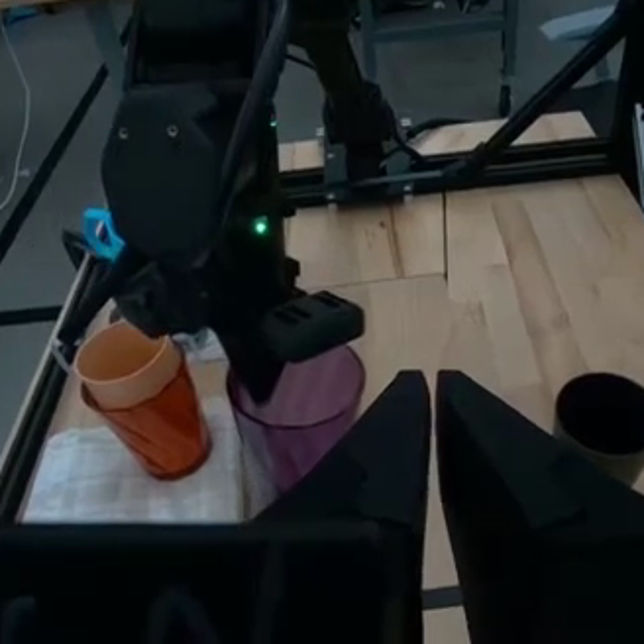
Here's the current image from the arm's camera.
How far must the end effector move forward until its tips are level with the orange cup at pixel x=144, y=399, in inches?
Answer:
14
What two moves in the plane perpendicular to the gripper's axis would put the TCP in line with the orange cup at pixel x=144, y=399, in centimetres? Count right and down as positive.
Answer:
(-20, 20)
